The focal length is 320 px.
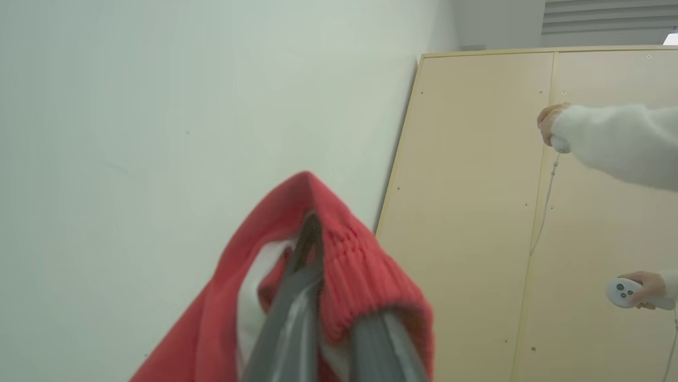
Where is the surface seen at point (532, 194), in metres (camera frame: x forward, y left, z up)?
(0.927, -0.543, -0.011)

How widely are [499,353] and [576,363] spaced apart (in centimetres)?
16.2

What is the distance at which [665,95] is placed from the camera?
92.4 cm

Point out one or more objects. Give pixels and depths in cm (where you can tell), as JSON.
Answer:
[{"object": "white controller", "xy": [625, 291]}, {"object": "pale wooden cabinet", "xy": [477, 227], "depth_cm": 93.7}, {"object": "white fluffy sleeve", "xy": [642, 147]}]

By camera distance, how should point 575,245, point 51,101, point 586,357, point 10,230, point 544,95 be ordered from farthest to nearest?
1. point 544,95
2. point 575,245
3. point 586,357
4. point 51,101
5. point 10,230

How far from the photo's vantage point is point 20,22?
0.887ft

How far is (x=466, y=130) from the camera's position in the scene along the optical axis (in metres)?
1.078

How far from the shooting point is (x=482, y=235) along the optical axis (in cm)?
92.4

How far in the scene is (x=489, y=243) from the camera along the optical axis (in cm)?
90.9

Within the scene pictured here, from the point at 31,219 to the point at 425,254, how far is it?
2.913ft

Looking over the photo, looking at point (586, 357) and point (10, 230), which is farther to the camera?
point (586, 357)

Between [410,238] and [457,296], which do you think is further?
[410,238]

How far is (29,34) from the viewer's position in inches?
10.90

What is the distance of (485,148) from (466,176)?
10.7cm

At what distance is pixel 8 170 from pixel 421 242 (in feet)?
2.995

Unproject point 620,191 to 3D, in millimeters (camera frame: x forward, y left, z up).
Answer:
(864, -741, -1)

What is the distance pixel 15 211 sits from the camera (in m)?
0.273

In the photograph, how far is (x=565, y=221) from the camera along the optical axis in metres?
0.870
